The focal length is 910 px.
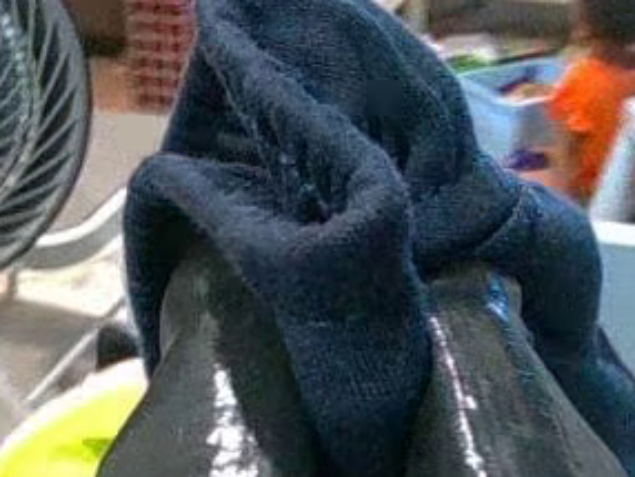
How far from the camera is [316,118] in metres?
0.077

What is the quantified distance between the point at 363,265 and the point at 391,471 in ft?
0.050

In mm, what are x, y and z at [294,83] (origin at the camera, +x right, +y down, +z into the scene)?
(-2, -15, 84)

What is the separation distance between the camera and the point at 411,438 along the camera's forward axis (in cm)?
6.3

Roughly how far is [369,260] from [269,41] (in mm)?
33

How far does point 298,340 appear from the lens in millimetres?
65

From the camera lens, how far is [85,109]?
2.050 feet

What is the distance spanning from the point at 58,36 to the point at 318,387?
0.586m

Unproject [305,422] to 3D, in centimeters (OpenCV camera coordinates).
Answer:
(-0.1, 1.3, 6.4)

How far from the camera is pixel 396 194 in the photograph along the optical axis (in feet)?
0.215

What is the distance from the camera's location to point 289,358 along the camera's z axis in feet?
0.217

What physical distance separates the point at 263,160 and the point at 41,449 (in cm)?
31.8

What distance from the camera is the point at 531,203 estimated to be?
100 millimetres

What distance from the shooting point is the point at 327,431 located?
64 millimetres

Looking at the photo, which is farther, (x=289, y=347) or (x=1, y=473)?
(x=1, y=473)

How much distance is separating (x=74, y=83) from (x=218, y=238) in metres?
0.578

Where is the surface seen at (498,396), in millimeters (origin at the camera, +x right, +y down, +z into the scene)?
(12, 11, 62)

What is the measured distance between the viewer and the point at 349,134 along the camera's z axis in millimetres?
75

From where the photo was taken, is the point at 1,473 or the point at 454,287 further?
the point at 1,473

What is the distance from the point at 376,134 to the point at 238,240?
1.07 inches
